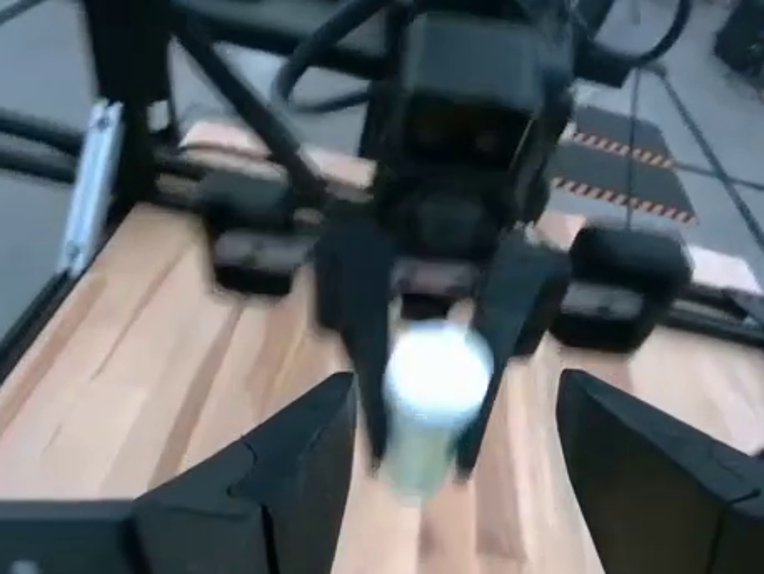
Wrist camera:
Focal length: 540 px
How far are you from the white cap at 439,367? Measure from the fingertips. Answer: 33 mm
